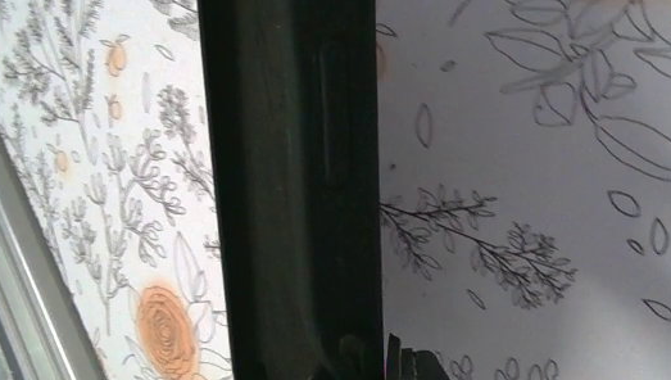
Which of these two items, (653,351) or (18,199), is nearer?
(653,351)

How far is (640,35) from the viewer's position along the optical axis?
0.320ft

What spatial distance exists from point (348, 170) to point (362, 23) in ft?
0.059

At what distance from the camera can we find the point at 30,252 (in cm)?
29.1

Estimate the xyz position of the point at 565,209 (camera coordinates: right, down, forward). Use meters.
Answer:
(0.048, 0.004, 0.111)

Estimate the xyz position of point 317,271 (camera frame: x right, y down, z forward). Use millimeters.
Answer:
(-2, 11, 72)

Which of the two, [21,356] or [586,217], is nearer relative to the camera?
[586,217]

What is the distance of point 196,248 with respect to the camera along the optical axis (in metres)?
0.197

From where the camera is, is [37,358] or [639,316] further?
[37,358]

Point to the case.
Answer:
(279,134)

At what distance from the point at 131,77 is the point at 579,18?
16.0 centimetres

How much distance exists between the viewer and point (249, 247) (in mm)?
143

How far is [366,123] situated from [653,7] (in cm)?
6.4

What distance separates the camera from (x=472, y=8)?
0.387 feet

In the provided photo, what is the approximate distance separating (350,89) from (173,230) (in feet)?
0.495

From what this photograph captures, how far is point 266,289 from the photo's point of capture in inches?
5.53

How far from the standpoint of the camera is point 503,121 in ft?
0.385

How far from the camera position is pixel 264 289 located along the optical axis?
0.141 m
